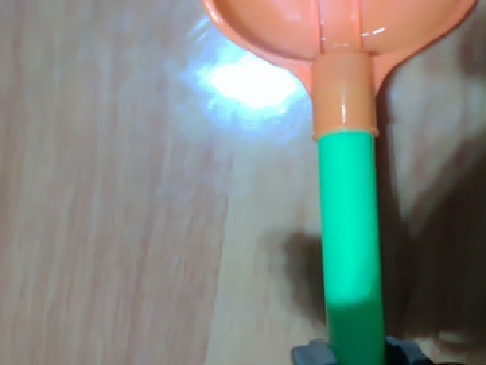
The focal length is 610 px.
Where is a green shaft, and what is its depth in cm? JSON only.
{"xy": [349, 177], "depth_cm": 18.5}
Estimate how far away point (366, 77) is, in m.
0.195
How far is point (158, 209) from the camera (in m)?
0.282
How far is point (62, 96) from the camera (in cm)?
27.8
